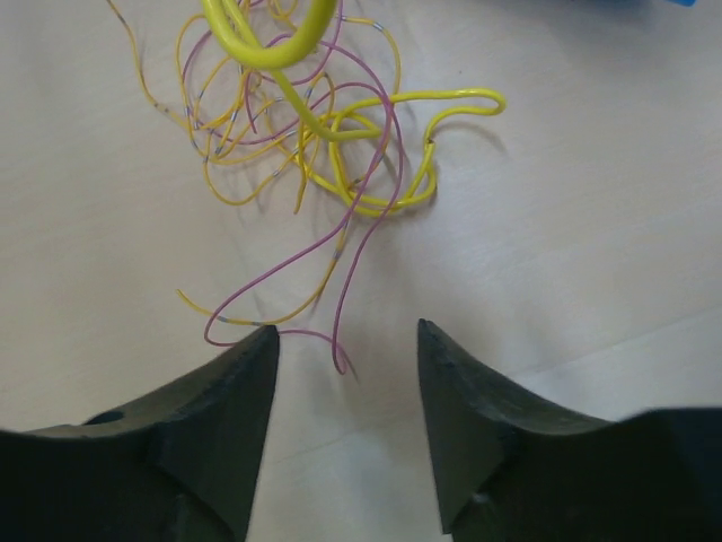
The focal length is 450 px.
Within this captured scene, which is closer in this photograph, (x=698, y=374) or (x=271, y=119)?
(x=698, y=374)

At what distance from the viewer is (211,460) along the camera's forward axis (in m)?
0.079

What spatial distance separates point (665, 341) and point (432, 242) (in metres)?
0.089

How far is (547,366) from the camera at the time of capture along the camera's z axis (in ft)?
0.535

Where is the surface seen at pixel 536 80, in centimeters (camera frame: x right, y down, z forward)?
(6.7, -7.5, 17.2)

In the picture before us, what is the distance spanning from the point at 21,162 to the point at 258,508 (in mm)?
206

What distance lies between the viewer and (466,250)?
0.567 ft

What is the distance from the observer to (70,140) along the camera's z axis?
0.219m

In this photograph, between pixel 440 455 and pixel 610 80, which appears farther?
pixel 610 80

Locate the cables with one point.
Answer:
[265, 123]

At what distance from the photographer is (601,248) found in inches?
6.39

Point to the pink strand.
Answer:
(340, 305)

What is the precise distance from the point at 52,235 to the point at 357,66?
0.168m

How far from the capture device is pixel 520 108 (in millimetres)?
172

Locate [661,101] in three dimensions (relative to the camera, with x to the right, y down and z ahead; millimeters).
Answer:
(109, -63, 162)

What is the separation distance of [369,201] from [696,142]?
0.120m

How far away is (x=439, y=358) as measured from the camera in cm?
10.7

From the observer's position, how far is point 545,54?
0.564ft

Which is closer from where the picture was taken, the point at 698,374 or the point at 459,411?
the point at 459,411
